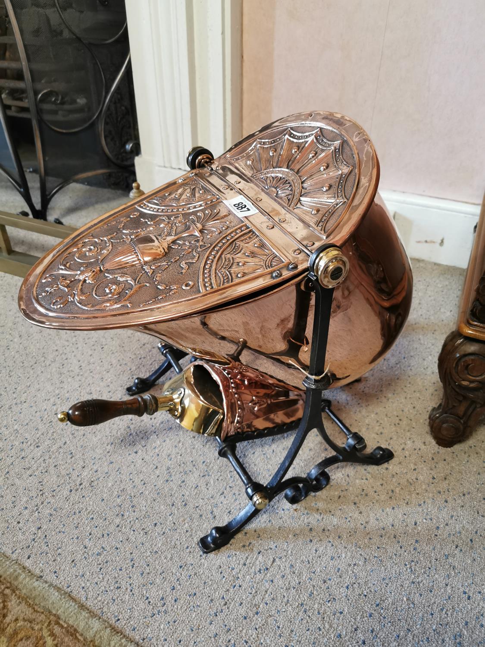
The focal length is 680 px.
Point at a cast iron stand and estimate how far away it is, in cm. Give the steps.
Location: (302, 429)
Endpoints: (212, 551), (318, 250)
Apparent size = sqrt((318 - 212)^2 + (551 - 250)^2) = 319 px
Actual size: about 37.5 cm
Depth = focal length * actual size / apparent size = 680 * 37.5 / 319 = 79.9 cm
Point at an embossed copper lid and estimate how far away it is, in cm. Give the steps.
Location: (213, 231)
Endpoints: (26, 316), (376, 156)
Apparent size = sqrt((376 - 26)^2 + (316 - 156)^2) = 385 px
Actual size: about 42.3 cm
Depth = focal length * actual size / apparent size = 680 * 42.3 / 385 = 74.7 cm
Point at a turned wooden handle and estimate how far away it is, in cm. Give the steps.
Location: (108, 410)
Endpoints: (57, 416), (157, 402)
Apparent size = sqrt((157 - 57)^2 + (416 - 402)^2) = 101 px
Actual size: about 11.7 cm
Depth = focal length * actual size / apparent size = 680 * 11.7 / 101 = 78.8 cm
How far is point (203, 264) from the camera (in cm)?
71.4
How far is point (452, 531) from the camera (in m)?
0.809
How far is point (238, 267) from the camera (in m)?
0.700
